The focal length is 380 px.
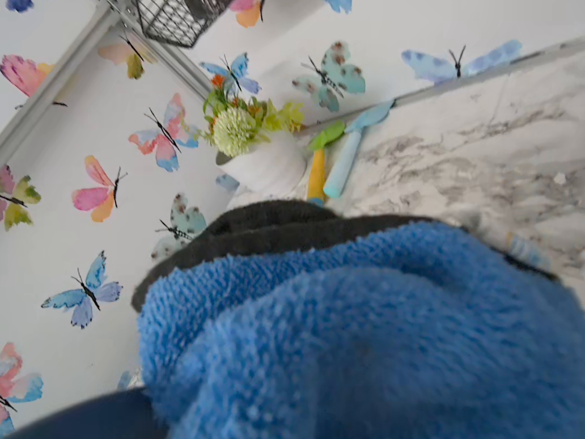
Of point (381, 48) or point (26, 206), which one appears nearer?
point (381, 48)

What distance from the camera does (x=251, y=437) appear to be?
50 mm

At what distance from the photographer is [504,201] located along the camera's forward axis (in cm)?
37.0

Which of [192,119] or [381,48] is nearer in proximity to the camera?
[381,48]

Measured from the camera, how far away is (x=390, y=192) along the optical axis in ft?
1.57

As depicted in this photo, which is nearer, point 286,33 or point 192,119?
point 286,33

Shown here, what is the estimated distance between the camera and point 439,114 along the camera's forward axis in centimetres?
50.2

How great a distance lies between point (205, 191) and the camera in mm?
837

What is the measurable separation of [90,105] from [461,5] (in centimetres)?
62.0

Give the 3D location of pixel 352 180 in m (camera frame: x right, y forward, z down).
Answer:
(0.080, 0.546, -0.050)

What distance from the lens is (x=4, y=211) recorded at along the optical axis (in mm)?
611

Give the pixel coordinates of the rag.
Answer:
(377, 395)

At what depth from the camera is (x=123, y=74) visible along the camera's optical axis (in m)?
0.73

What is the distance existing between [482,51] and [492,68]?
24 millimetres

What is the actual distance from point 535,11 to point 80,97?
0.70 meters

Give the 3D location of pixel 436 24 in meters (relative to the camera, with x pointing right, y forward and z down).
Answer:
(0.173, 0.502, -0.223)

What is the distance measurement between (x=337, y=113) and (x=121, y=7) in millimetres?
439

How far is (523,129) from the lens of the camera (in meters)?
0.40
